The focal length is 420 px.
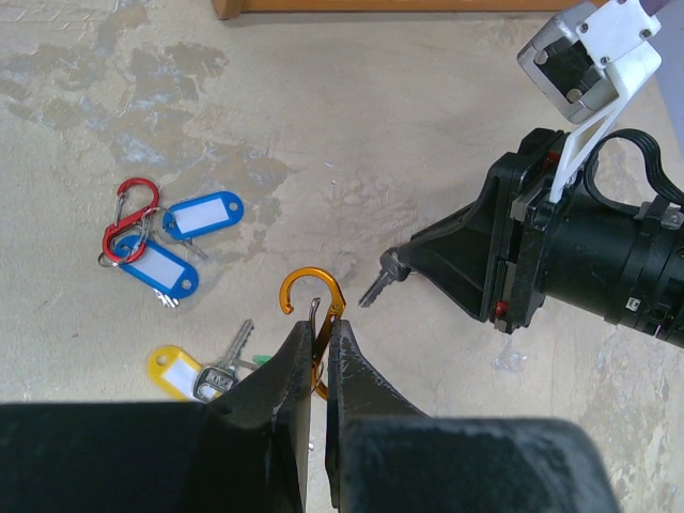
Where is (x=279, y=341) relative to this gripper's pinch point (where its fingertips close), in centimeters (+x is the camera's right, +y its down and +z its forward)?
(-3.5, 2.7, 11.5)

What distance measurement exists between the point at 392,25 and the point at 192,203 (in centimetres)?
22.4

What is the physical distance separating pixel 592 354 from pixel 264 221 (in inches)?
12.50

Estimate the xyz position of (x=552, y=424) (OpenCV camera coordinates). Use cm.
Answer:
(1.6, 1.3, 3.2)

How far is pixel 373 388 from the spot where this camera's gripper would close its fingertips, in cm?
6.6

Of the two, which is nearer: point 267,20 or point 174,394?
point 174,394

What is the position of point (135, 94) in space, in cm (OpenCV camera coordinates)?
(-12.9, -10.0, 25.0)

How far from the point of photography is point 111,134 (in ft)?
0.791

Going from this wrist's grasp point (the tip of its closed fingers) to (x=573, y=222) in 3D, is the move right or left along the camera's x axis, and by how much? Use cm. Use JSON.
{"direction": "right", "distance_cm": 11.4}

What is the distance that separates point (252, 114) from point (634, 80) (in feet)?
0.701

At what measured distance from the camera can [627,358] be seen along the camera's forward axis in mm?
395

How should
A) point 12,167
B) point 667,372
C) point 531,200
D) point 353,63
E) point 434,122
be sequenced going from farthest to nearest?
point 667,372 → point 434,122 → point 353,63 → point 12,167 → point 531,200

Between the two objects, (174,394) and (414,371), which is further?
(414,371)

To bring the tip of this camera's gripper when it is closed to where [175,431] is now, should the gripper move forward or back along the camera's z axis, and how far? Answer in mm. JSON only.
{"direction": "back", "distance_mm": 117}

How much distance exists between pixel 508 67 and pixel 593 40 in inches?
10.21

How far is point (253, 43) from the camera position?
0.939ft

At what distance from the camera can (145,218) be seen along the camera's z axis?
0.777 feet

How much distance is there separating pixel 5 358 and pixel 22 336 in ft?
0.041

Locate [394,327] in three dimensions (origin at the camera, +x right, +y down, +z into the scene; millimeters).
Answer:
(34, 48, 298)

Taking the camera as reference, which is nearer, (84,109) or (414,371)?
(84,109)

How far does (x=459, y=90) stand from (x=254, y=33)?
0.578 ft

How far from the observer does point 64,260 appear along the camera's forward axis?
22.2cm

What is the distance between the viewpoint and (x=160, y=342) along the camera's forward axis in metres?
0.235

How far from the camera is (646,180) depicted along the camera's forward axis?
451 millimetres

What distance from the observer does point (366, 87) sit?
1.046 feet

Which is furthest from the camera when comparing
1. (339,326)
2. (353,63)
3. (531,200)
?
(353,63)

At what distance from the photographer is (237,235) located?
26.2cm
